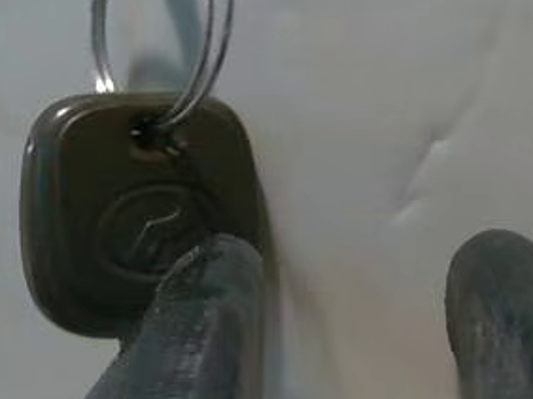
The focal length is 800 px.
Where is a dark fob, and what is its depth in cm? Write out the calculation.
Pixel: (118, 193)
Edge pixels: (21, 215), (259, 215)
Apparent size = 259 - 21 = 238 px
Actual size ≈ 3.4 cm
Depth = focal length * actual size / apparent size = 800 * 3.4 / 238 = 11.4 cm
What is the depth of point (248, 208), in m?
0.120
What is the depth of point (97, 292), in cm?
10.3
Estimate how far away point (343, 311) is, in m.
0.121
